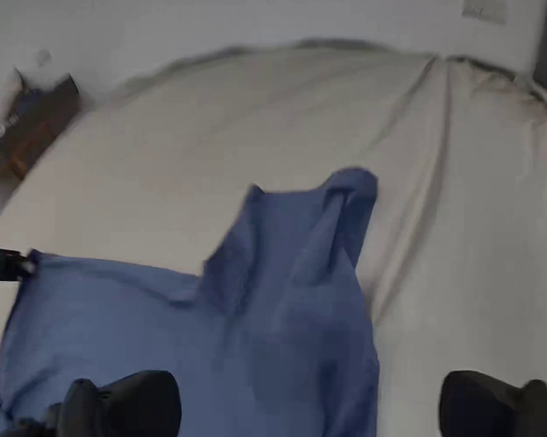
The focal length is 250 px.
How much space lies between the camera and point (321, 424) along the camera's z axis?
5.33 inches

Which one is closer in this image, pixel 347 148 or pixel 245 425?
pixel 245 425

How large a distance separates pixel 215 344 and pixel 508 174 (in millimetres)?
436

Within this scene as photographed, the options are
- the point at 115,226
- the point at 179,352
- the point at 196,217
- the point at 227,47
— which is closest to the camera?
the point at 179,352

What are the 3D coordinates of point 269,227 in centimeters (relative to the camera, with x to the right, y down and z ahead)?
(-0.4, 0.9, 26.3)

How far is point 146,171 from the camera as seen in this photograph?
403 mm

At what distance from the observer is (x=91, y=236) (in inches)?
13.13

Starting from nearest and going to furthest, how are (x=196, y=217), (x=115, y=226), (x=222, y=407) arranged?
(x=222, y=407)
(x=196, y=217)
(x=115, y=226)

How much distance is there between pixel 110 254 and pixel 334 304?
0.294 metres

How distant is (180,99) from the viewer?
2.001 ft

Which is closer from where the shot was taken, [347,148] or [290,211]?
[290,211]

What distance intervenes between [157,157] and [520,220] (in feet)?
1.841

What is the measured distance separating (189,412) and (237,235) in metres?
0.176

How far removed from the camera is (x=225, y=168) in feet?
1.149

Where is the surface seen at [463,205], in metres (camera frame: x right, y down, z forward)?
(0.218, -0.023, 0.236)

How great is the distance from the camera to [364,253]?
0.733ft

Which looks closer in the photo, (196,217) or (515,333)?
(515,333)

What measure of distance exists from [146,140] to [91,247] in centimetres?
26.7

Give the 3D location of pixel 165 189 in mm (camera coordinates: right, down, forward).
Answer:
(-160, -47, 354)

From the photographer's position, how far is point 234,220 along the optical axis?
0.281m

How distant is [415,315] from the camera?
175 millimetres

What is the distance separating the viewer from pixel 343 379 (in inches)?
6.11

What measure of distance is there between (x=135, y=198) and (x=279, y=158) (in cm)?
22.7
